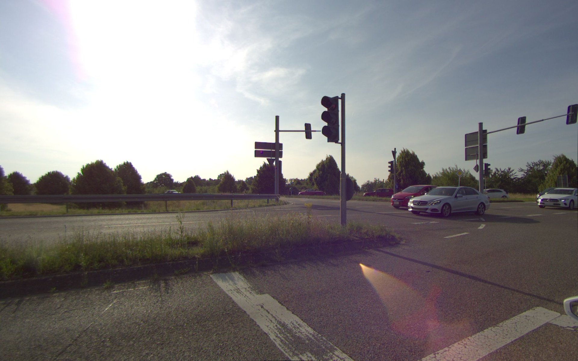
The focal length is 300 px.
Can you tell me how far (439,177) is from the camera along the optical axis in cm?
6230

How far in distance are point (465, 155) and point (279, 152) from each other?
19.4 m

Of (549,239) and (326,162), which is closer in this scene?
(549,239)

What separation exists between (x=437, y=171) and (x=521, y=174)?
18044mm

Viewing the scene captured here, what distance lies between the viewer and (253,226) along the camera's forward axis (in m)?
6.07

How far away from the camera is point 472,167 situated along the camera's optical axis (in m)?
29.4

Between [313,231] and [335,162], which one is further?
[335,162]

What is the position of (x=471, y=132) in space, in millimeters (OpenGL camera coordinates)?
(18097, 4855, -29773)

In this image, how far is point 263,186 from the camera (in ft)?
210

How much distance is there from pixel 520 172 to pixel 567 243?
2992 inches

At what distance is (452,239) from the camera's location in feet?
25.5

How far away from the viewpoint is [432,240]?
7703 millimetres

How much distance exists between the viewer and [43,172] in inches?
2780

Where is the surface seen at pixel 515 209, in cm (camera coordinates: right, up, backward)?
(1300, -152, -1716)

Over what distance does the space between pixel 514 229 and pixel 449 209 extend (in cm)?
427

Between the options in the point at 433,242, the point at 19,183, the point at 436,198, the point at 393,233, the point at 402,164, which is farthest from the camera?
the point at 19,183

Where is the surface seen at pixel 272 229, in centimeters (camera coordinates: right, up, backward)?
(-41, -98, -646)

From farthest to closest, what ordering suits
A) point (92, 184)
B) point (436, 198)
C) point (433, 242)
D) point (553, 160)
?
point (553, 160) > point (92, 184) > point (436, 198) > point (433, 242)

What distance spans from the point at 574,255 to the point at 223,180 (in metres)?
73.3

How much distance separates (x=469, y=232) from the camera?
9003mm

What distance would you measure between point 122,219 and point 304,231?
7238mm

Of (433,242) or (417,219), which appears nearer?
(433,242)

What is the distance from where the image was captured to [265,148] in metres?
26.0
